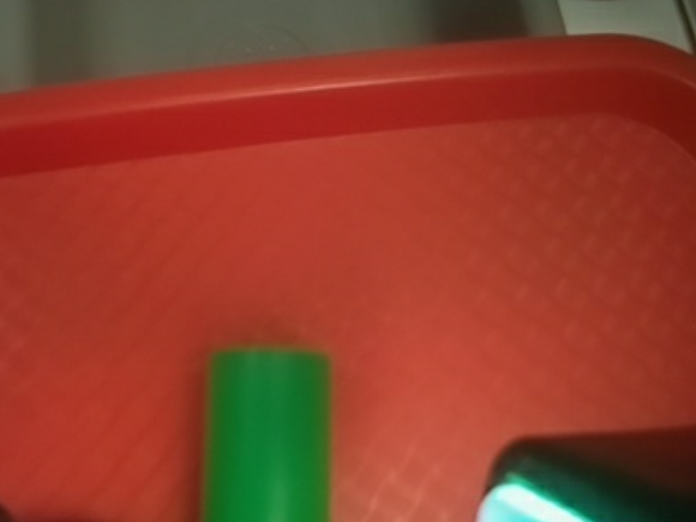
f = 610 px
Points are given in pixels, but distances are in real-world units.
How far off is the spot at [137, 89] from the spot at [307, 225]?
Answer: Just about 2.2 inches.
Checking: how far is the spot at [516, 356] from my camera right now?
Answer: It's about 6.4 inches away.
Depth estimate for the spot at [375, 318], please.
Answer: It's about 6.2 inches away.
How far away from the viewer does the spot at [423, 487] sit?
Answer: 5.8 inches or so.
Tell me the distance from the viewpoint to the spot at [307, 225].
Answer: Roughly 6.4 inches from the viewpoint.
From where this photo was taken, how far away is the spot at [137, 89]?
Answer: The spot at [137, 89] sits about 6.0 inches away.
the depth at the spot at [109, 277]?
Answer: Looks like 5.9 inches.
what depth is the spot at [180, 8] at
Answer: About 7.3 inches from the camera.
